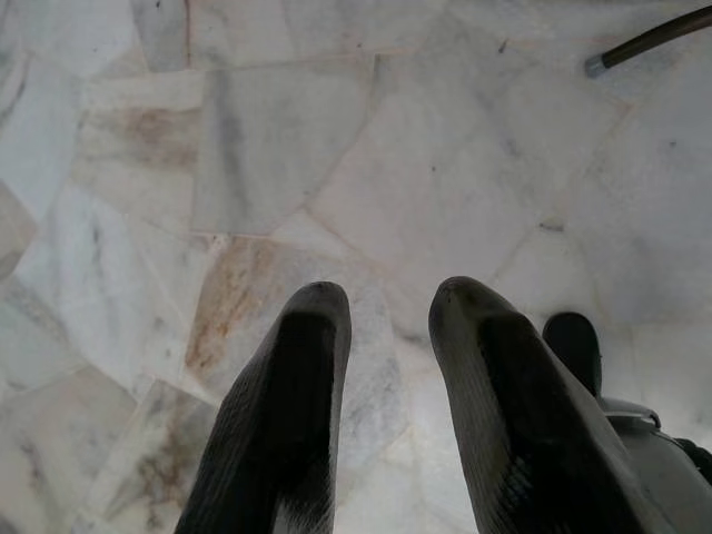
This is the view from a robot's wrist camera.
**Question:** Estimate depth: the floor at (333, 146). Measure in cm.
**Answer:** 75.5 cm

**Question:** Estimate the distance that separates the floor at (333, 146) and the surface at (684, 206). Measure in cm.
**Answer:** 51.7 cm

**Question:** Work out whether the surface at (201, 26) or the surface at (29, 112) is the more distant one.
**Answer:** the surface at (29, 112)

